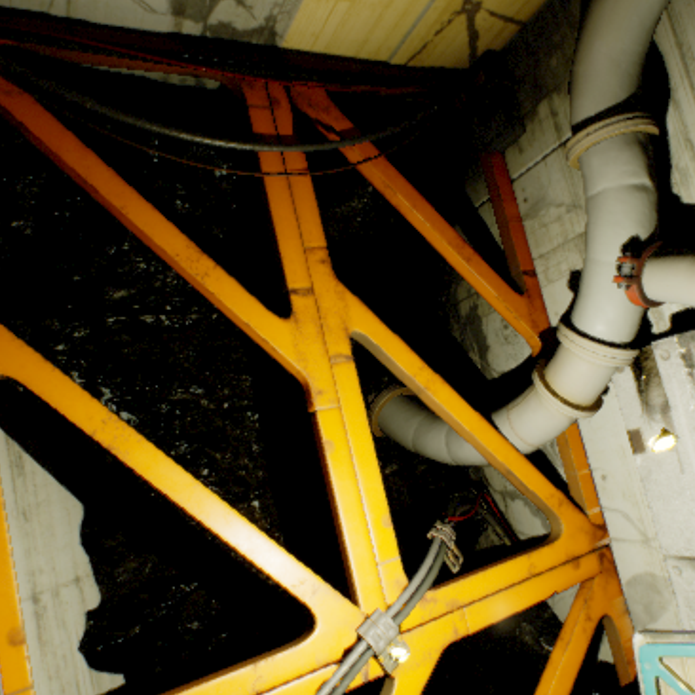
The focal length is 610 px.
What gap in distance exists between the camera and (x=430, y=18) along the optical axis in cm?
519

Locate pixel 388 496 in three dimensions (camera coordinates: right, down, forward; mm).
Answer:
(464, 1635, 6533)

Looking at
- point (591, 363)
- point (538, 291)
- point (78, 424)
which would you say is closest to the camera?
point (78, 424)

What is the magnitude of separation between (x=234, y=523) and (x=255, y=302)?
156 cm

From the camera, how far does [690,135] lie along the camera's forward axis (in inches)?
170

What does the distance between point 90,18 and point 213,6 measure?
86 centimetres

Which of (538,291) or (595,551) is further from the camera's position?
(538,291)

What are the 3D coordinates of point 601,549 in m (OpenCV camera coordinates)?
(2.30, 1.83, 5.26)

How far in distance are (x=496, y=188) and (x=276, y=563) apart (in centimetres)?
400

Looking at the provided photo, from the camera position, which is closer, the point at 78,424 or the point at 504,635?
the point at 78,424

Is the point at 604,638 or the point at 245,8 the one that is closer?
the point at 245,8

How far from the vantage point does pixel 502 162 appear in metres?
5.97

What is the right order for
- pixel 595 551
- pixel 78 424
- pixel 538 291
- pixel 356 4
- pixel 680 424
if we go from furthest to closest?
pixel 538 291 > pixel 595 551 > pixel 356 4 > pixel 680 424 > pixel 78 424

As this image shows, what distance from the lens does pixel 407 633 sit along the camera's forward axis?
4.30m

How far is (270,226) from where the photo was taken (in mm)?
4798

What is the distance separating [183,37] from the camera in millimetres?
4858

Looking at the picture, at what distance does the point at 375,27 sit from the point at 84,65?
2.32 meters

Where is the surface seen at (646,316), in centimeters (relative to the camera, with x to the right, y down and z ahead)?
(243, -25, 477)

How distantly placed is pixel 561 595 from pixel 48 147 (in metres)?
5.92

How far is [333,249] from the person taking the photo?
19.4 ft

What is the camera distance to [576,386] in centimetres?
461

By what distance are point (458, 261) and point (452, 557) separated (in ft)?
8.44

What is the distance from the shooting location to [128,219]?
4.29 meters
